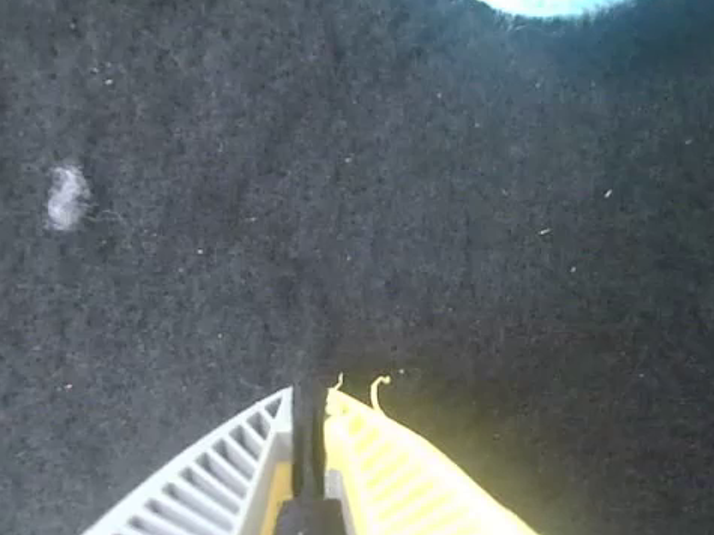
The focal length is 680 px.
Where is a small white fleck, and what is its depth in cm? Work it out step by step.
Position in the image: (66, 194)
Opposite edges: (63, 230), (74, 165)
Size in the image = √((74 - 63)² + (230 - 165)²) = 66 px
Physical size ≈ 1.5 cm
Depth = focal length · physical size / size in the image = 680 · 1.5 / 66 = 15.5 cm
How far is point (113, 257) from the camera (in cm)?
15.0
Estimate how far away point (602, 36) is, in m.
0.150
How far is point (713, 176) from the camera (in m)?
0.146
